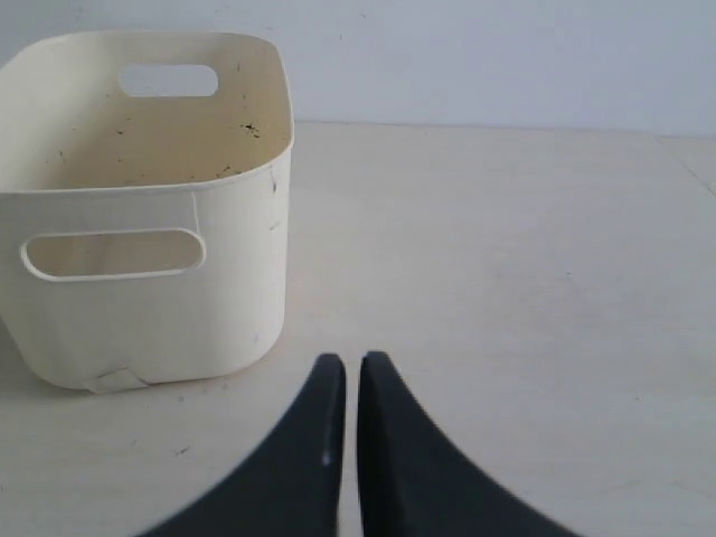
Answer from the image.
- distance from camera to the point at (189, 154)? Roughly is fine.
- 50 centimeters
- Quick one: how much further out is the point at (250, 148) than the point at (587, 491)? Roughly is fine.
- 21 centimeters
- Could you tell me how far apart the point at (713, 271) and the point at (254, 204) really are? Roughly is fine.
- 39 centimeters
